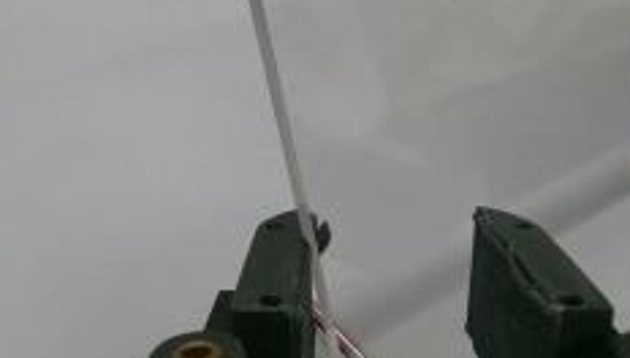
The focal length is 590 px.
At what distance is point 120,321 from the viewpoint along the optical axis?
0.17 meters

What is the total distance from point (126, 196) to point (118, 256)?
24mm

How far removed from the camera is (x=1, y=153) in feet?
0.69

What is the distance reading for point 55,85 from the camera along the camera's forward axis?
0.778 feet

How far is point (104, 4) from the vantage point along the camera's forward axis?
27.6cm

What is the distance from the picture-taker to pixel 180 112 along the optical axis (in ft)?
0.74

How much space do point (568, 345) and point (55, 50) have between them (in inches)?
9.46

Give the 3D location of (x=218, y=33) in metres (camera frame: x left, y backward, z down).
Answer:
(0.041, -0.261, -0.062)

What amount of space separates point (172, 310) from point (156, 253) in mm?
22

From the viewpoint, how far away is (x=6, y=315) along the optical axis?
166 mm

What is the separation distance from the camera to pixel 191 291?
6.77 inches

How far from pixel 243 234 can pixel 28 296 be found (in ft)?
0.21

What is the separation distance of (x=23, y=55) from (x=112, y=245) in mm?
113

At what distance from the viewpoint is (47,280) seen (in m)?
0.17

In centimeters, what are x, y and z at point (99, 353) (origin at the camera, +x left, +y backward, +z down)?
(5.9, -15.8, 4.8)

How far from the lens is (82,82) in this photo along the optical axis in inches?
9.37

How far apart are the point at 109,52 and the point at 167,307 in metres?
0.13

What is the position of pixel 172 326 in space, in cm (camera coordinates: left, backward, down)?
(4.0, -16.4, 4.2)
